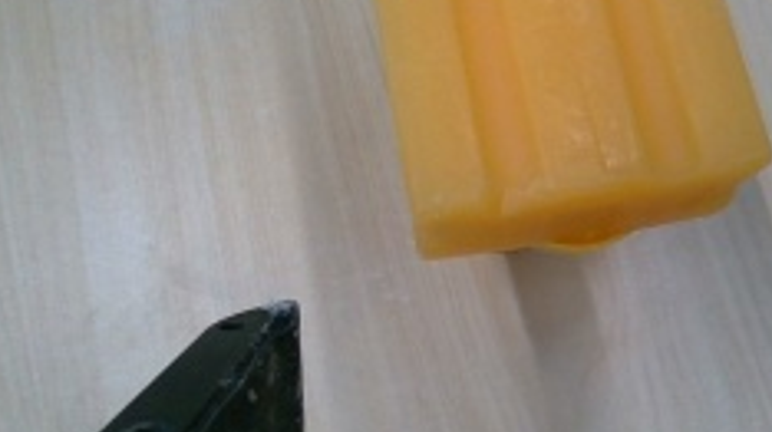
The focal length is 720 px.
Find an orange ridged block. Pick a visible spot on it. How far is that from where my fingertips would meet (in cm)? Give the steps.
Where the fingertips would meet: at (533, 334), depth ≈ 11.2 cm
Orange ridged block: at (582, 136), depth ≈ 13.7 cm
Forward = object depth − fingertip depth = 13.7 − 11.2 = 2.5 cm
Right of the fingertips ≈ 1.1 cm
Down from the fingertips ≈ -3.6 cm
Distance = √(forward² + right² + down²) = √(2.5² + 1.1² + (-3.6)²) = 4.5 cm
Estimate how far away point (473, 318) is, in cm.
21.6
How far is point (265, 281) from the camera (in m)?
0.22
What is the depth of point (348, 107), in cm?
23.4
